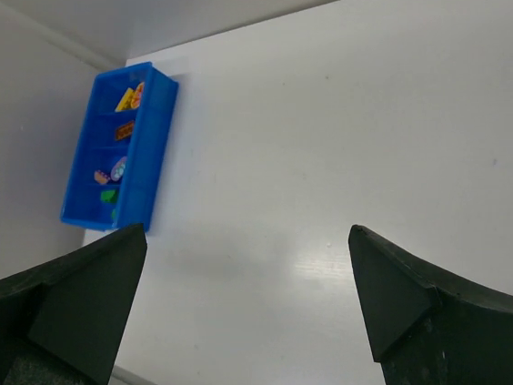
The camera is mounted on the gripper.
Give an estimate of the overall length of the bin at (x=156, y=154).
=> 0.354 m
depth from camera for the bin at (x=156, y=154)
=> 0.739 m
